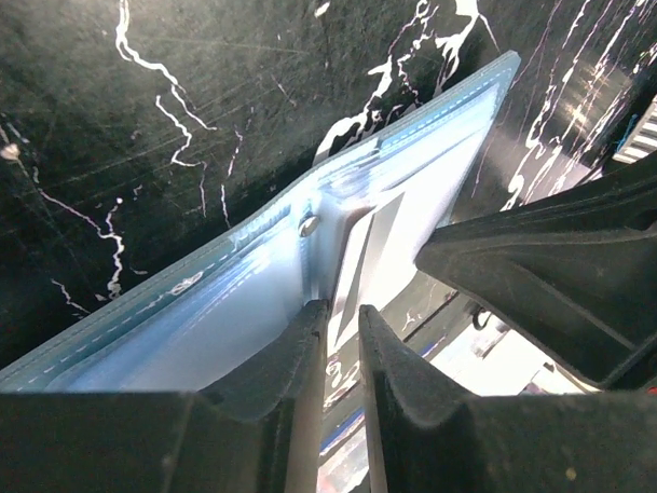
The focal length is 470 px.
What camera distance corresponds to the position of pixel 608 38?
0.214 metres

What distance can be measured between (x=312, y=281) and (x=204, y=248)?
1.68 inches

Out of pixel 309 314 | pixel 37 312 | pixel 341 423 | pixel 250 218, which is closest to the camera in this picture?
pixel 37 312

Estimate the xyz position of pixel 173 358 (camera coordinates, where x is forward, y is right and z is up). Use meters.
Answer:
(0.103, -0.034, -0.025)

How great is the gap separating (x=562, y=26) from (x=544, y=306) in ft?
0.335

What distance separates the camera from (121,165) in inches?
2.95

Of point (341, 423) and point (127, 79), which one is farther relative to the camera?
point (341, 423)

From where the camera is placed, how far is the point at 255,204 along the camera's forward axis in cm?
10.6

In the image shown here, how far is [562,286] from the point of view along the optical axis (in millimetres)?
157

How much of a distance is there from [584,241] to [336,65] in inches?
3.81

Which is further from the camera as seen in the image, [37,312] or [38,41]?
[37,312]

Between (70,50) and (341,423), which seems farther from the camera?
(341,423)

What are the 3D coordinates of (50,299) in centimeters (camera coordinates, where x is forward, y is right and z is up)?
(8.2, -4.8, -0.9)

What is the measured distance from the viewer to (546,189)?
0.336 m

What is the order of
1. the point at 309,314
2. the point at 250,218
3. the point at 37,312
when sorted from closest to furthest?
the point at 37,312 < the point at 250,218 < the point at 309,314

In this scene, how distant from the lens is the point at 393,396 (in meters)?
0.072

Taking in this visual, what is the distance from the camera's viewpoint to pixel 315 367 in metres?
0.109

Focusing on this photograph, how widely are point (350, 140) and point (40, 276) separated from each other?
0.237 feet

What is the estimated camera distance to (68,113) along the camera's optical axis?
0.064 metres

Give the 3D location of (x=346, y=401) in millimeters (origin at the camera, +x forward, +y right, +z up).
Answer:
(316, 13, -106)

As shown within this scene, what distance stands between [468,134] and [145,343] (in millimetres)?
106

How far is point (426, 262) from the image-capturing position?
0.182 meters

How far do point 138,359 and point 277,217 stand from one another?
41 mm
